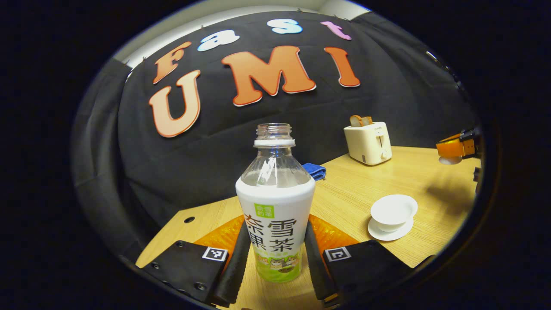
Along the viewing direction, how far away is pixel (261, 200)? Roughly is fine. Say it as you would aloud. eight centimetres
Along the viewing direction, how far away is pixel (337, 61)? Roughly is fine. Say it as you would aloud. fifty-one centimetres
Along the viewing direction, how far away is pixel (185, 95)? Roughly is fine. Say it as you would aloud. forty-six centimetres
Along the viewing direction, how far away is pixel (273, 66)? Roughly is fine. Say it as you would aloud. forty-eight centimetres
Along the viewing direction, how far away is pixel (265, 216)? Roughly is fine. Say it as you would aloud. eight centimetres
Along the viewing direction, how far away is pixel (281, 136)? Roughly is fine. Say it as you would aloud. nine centimetres
How much distance separates the camera from pixel (176, 135)? Roughly is fine. Say it as you would aloud. forty-eight centimetres
